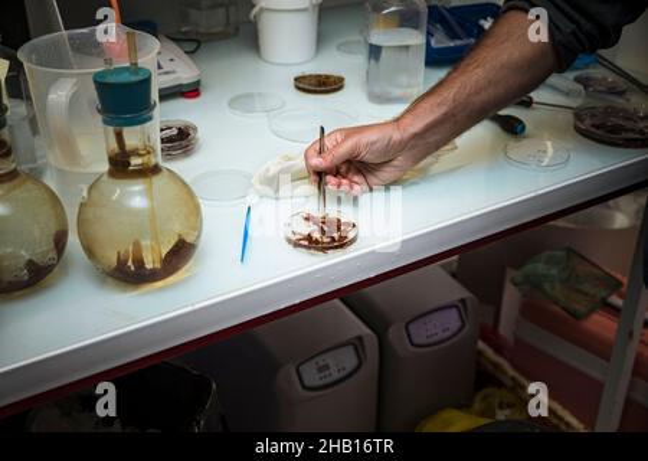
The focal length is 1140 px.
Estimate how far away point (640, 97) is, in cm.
159.6
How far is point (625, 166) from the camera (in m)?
1.407
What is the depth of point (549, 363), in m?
1.974
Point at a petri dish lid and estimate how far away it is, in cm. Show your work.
Location: (307, 123)
Edge pixels: (270, 126), (356, 118)
Span in the image = √((356 - 270)² + (126 - 118)²) = 86 px
True span ≈ 11.5 cm
Depth = focal length · true span / span in the image = 1140 · 11.5 / 86 = 152.4 cm
